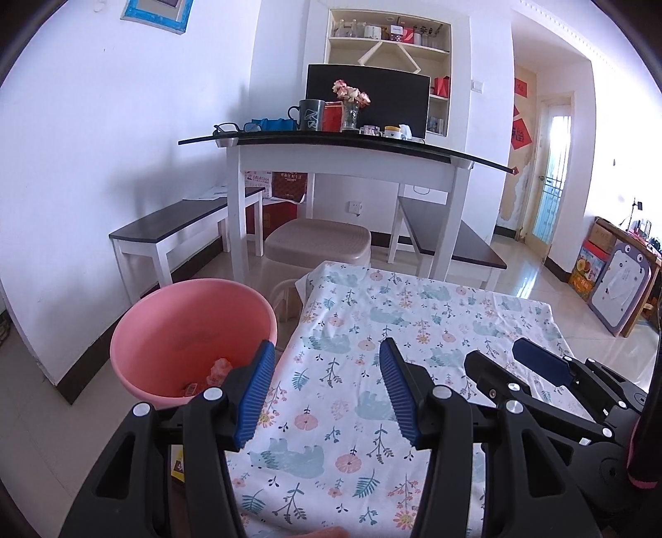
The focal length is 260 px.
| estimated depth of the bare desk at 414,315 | 40 cm |
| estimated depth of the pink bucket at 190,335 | 39 cm |
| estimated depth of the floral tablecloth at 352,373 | 29 cm |
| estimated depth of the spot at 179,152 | 103 cm |
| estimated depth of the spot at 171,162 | 99 cm |
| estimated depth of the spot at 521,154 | 216 cm |
